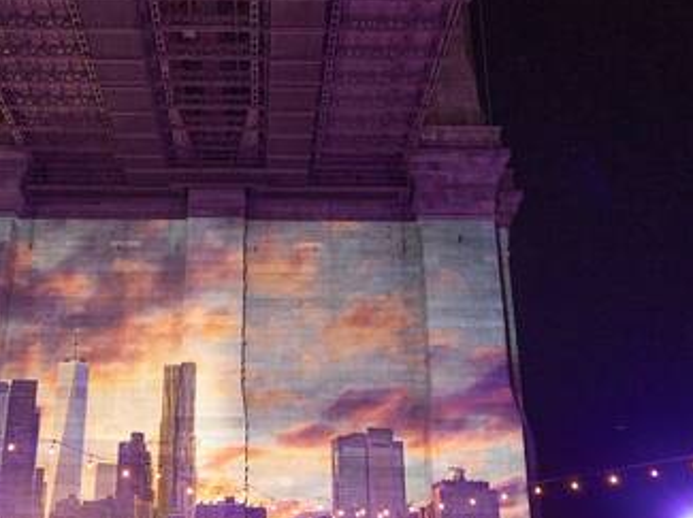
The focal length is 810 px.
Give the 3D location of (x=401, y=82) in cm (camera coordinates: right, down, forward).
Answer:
(189, -633, 3089)

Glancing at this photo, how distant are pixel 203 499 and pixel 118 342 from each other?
7.12 m

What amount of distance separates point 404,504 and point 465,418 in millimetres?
3848

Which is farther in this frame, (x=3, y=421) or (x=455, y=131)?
(x=455, y=131)

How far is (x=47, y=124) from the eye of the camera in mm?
32032

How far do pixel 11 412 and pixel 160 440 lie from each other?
5.69 meters

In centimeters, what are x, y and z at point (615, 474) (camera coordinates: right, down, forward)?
(954, 781, 2975)

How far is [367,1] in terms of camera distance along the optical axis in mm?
27436

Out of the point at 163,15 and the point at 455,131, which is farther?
the point at 455,131

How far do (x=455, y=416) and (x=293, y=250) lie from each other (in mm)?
9243

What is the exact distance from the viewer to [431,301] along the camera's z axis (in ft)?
105

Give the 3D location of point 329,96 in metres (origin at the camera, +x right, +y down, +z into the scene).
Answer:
(-0.74, -5.88, 30.90)

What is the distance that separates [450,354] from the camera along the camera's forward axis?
31.0 meters

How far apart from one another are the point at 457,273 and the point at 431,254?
1.24 metres

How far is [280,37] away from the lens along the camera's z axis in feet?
91.0

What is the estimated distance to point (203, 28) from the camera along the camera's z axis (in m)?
27.5

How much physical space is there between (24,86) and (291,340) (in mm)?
13809

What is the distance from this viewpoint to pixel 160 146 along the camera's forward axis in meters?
31.9

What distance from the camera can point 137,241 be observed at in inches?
1280

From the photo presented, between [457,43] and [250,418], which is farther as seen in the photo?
[457,43]

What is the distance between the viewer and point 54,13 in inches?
1074
